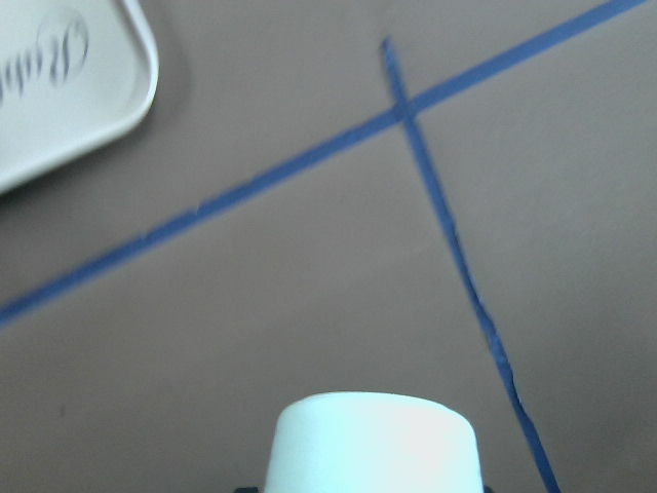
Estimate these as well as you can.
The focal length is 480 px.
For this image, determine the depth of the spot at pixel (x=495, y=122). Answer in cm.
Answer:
Approximately 28.0cm
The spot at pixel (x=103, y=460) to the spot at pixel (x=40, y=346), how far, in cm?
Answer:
Approximately 9.0cm
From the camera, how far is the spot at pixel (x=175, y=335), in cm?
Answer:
Approximately 29.4cm
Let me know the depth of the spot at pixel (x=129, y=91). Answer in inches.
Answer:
Approximately 9.8in
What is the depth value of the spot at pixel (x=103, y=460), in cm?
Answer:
Approximately 31.5cm
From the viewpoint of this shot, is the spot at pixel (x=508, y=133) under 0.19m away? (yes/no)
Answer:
No
